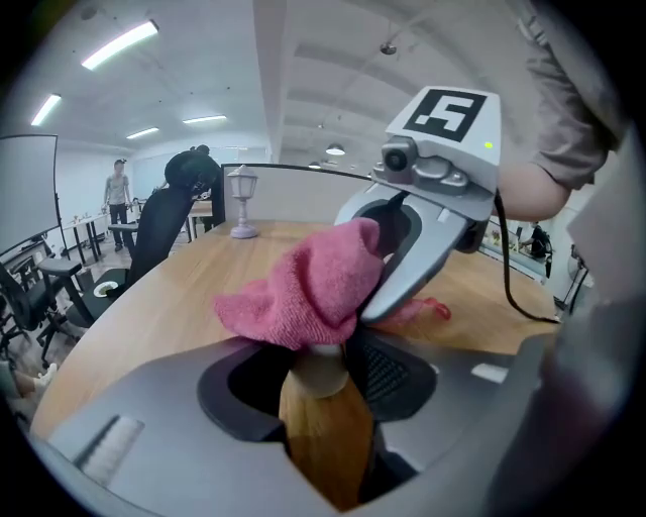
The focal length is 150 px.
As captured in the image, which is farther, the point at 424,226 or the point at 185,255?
the point at 185,255

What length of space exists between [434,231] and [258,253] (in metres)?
0.298

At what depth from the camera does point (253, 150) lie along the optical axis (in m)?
4.257

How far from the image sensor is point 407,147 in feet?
0.352

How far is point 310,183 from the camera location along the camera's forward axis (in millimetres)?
660

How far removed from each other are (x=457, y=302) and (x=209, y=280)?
401 mm

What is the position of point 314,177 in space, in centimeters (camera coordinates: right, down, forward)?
(-2.3, -36.4, 65.4)

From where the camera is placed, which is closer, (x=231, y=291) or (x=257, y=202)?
(x=231, y=291)

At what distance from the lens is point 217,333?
0.399 ft

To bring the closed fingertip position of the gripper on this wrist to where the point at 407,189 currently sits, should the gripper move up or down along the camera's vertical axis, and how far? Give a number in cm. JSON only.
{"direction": "up", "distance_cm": 11.5}

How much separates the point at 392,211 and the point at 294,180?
24.05 inches

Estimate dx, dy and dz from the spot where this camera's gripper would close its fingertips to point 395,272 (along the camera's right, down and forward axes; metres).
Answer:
(0.051, -0.041, 0.001)

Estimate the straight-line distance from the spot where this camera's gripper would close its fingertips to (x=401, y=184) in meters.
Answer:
0.141

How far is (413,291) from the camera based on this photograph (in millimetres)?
105

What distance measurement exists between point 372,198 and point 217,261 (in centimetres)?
27.9

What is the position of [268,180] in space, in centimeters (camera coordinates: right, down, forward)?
(-22.2, -33.5, 61.2)

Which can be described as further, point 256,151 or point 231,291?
point 256,151

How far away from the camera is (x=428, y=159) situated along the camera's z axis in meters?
0.108

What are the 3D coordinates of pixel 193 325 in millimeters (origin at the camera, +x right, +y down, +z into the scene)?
(-130, 72, 122)

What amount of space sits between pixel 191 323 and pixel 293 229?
1.449ft

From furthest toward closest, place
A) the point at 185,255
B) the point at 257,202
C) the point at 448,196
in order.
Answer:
1. the point at 257,202
2. the point at 185,255
3. the point at 448,196

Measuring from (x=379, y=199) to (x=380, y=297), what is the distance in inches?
3.54

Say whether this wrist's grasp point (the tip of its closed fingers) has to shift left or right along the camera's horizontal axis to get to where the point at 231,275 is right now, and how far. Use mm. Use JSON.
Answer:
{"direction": "left", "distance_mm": 146}

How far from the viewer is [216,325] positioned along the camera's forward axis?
13.0 cm

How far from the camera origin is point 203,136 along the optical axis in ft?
11.008

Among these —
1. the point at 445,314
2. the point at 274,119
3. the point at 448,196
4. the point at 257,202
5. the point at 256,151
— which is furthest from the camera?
the point at 256,151

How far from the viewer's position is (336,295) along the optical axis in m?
0.095
